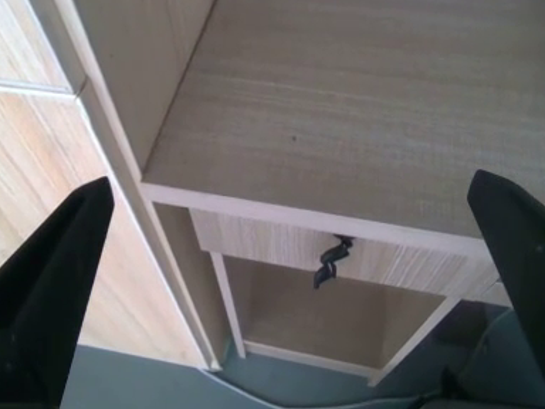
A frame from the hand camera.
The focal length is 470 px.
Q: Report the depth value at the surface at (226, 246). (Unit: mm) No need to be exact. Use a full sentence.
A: The surface at (226, 246) has a depth from the camera of 465 mm.
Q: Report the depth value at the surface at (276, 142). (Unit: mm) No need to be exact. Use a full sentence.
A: The surface at (276, 142) has a depth from the camera of 387 mm.
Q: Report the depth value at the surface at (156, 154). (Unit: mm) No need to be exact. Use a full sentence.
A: The surface at (156, 154) has a depth from the camera of 379 mm.
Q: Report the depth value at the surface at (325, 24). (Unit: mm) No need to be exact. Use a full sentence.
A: The surface at (325, 24) has a depth from the camera of 469 mm.
